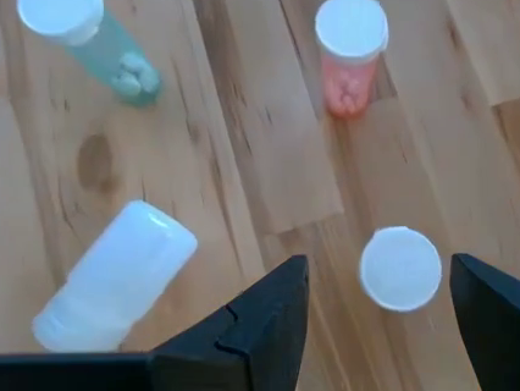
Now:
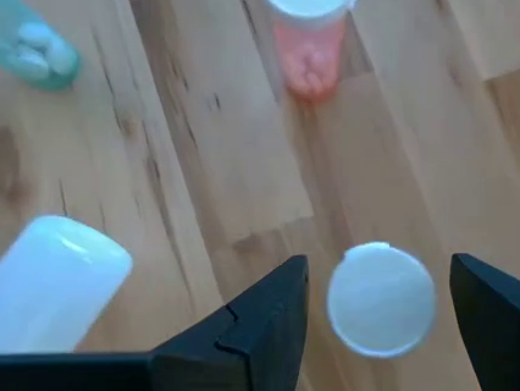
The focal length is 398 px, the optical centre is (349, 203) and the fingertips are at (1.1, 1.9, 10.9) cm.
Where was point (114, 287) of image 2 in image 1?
[181, 263]
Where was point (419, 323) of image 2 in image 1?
[428, 289]
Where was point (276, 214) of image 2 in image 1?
[313, 210]
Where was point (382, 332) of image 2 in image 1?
[402, 294]
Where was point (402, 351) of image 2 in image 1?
[415, 307]
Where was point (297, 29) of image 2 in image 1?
[339, 64]
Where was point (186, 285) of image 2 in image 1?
[238, 263]
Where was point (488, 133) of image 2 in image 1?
[494, 150]
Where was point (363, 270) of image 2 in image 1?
[388, 247]
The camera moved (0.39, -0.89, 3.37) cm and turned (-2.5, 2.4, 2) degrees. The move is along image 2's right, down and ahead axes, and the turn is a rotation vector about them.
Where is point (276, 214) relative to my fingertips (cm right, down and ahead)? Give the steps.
Same point in image 1: (313, 210)
Lens distortion: small
Without the rotation = (313, 210) rotated by (2.5, -2.4, -2) degrees = (296, 194)
Disparity in x = 296 − 276 = 20 px
Pixels from centre = 296 − 349 = -53 px
Depth = (focal length × move right − pixels from centre × move ahead) / disparity = (398 × 0.39 − (-53) × 3.37) / 20 = (155.22 − (-178.61)) / 20 = 333.83 / 20 = 16.7 cm
Right of the camera = (x − centre x) × depth / focal length = (276 − 349) × 16.7 / 398 = -3.1 cm
Down from the camera = (y − centre y) × depth / focal length = (214 − 203) × 16.7 / 398 = 0.5 cm
Offset = (right, down, depth) − fingertips = (-3.1, 0.5, 16.7) − (1.1, 1.9, 10.9) = (-4.2, -1.4, 5.8) cm
Is that point where the fingertips would close? no
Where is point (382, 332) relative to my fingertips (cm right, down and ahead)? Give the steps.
Same point in image 1: (402, 294)
Lens distortion: small
Without the rotation = (402, 294) rotated by (2.5, -2.4, -2) degrees = (388, 274)
Disparity in y = 274 − 332 = -58 px
Pixels from centre = 274 − 203 = 71 px
Depth = (focal length × move down − pixels from centre × move ahead) / disparity = (398 × (-0.89) − 71 × 3.37) / (-58) = (-354.22 − 239.27) / (-58) = -593.49 / (-58) = 10.2 cm
Right of the camera = (x − centre x) × depth / focal length = (382 − 349) × 10.2 / 398 = 0.8 cm
Down from the camera = (y − centre y) × depth / focal length = (332 − 203) × 10.2 / 398 = 3.3 cm
Offset = (right, down, depth) − fingertips = (0.8, 3.3, 10.2) − (1.1, 1.9, 10.9) = (-0.3, 1.4, -0.7) cm
Is that point where the fingertips would close? maybe
